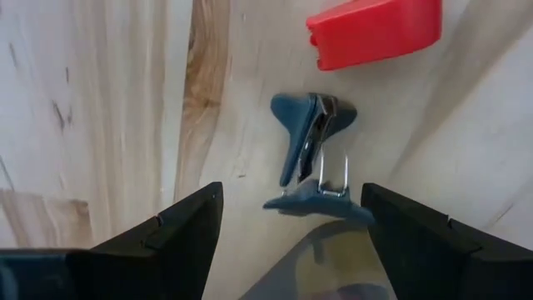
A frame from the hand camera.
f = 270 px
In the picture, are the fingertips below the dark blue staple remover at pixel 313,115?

Yes.

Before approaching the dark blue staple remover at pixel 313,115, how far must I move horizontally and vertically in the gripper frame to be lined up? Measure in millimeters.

You'd move 9 millimeters right and 31 millimeters up.

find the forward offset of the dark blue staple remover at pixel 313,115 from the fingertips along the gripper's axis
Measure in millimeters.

About 15 millimeters along the axis.

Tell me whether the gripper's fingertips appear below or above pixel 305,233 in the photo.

In the photo, the gripper's fingertips are above pixel 305,233.

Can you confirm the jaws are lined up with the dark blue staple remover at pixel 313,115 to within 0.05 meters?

Yes

